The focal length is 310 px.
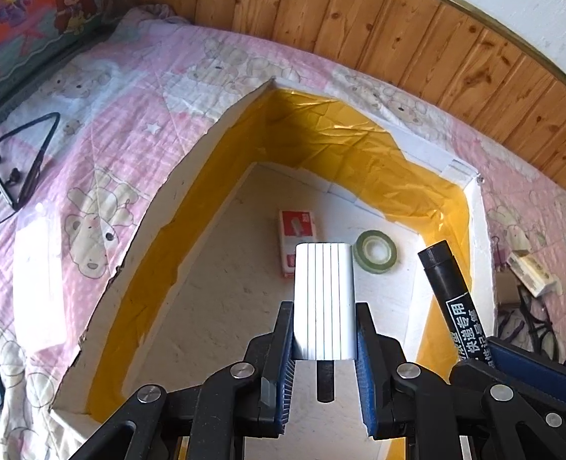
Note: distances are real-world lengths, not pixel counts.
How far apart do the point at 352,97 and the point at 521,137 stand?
39.8 cm

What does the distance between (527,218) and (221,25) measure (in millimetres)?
701

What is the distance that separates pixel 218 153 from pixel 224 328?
144 millimetres

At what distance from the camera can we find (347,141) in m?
0.286

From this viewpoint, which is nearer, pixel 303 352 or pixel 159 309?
pixel 303 352

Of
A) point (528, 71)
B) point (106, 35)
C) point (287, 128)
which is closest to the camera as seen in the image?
point (287, 128)

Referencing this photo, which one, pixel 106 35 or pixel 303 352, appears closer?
pixel 303 352

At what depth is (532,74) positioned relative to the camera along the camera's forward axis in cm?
38.6

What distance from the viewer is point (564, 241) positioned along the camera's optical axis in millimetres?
416

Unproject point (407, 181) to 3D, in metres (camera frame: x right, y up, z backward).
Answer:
(0.126, 0.050, -0.295)

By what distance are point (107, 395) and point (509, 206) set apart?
585 millimetres

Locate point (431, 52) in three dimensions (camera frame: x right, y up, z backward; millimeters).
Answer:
(262, 330, -451)

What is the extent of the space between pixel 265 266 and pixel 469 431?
242 millimetres

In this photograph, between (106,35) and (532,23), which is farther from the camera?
(106,35)

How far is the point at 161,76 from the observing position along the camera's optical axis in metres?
0.418

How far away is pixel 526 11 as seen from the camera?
305mm

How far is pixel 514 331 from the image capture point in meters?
0.286

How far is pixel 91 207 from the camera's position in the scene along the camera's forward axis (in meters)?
0.284

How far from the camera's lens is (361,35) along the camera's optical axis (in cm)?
47.3

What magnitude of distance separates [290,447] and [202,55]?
0.557m

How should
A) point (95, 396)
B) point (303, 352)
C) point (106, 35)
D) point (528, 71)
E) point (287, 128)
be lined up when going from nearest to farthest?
1. point (303, 352)
2. point (95, 396)
3. point (287, 128)
4. point (528, 71)
5. point (106, 35)

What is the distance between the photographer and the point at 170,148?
347 mm

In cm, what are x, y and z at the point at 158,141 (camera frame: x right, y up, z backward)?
(-15.6, 10.8, -35.0)
